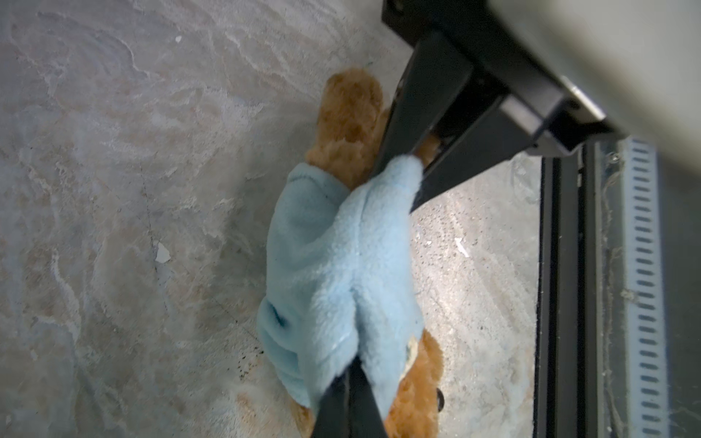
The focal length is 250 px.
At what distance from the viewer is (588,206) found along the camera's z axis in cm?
27.5

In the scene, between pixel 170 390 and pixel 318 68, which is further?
pixel 318 68

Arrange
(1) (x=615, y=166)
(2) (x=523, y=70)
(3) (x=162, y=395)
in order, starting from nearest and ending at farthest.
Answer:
(2) (x=523, y=70) < (3) (x=162, y=395) < (1) (x=615, y=166)

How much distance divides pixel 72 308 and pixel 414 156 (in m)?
0.35

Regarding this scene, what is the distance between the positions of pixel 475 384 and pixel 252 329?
228mm

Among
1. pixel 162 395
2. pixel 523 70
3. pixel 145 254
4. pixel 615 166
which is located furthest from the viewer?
pixel 615 166

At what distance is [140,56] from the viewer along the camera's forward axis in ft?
0.98

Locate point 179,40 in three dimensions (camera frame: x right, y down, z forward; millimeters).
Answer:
(-204, -213, 302)

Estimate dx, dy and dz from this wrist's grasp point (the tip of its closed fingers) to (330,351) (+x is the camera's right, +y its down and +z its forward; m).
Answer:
(-0.004, -0.015, -0.018)

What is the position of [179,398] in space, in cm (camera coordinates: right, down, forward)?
(-15.9, 15.5, 23.5)

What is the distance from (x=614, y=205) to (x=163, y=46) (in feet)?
1.82

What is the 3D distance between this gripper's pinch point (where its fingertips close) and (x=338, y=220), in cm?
5.3

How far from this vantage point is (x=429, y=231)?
0.880ft

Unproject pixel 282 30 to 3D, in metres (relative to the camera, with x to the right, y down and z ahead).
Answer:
(-0.078, -0.229, 0.308)

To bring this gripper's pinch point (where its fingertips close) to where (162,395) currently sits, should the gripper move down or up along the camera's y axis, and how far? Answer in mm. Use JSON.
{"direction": "down", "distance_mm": 102}

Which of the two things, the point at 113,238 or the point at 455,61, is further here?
the point at 113,238

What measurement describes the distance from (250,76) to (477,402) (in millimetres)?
414

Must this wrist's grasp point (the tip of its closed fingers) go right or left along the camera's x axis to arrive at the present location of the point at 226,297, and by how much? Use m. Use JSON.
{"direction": "left", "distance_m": 0.120}

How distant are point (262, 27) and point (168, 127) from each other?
16.3 cm

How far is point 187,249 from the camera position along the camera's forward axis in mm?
259

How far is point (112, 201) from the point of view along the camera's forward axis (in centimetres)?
26.7

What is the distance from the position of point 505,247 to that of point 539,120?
218 millimetres

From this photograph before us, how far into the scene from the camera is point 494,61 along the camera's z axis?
3.19 inches

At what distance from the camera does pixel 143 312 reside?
248 millimetres

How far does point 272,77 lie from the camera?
0.30 m

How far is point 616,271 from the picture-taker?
0.26 meters

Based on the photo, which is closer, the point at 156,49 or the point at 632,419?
the point at 632,419
